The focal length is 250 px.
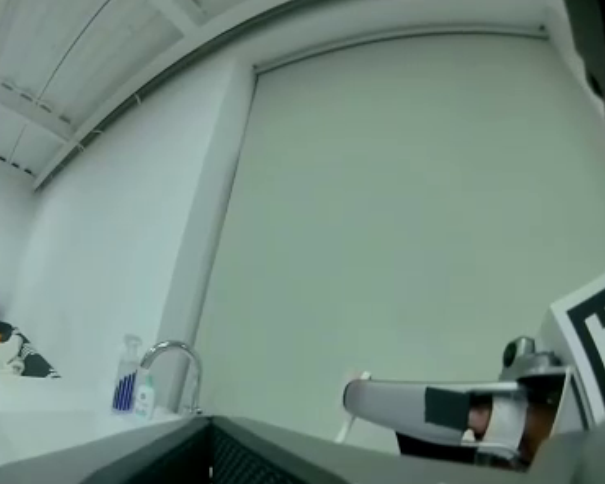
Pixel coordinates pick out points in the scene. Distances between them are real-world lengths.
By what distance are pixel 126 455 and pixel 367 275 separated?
693mm

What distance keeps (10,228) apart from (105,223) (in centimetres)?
334.1

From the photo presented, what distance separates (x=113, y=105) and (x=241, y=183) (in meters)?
1.699

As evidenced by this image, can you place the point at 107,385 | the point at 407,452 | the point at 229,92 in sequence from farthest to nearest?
the point at 229,92 > the point at 107,385 > the point at 407,452

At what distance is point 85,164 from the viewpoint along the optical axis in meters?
1.749

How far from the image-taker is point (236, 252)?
0.863 m

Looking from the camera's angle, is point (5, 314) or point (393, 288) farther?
point (5, 314)

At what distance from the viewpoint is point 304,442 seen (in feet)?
0.241

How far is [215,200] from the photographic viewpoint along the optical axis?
93.4 centimetres

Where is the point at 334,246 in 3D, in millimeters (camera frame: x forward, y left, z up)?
(764, -94, -11)

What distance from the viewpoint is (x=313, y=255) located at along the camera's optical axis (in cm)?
77.1

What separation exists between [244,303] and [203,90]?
113.6 centimetres

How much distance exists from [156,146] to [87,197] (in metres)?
0.802

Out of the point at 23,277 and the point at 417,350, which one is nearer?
the point at 417,350

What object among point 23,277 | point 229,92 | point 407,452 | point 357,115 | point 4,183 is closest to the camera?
point 407,452

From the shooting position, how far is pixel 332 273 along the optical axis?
728mm

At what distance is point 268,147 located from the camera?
1043mm

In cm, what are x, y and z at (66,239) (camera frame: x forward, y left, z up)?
(127.9, 166.9, 11.8)

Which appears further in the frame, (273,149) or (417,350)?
(273,149)

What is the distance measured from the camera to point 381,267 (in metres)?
0.695

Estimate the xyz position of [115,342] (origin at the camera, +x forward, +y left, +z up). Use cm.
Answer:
(68.1, 68.2, -35.8)

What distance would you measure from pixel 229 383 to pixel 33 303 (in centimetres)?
204.5

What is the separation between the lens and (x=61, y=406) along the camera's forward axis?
0.334m
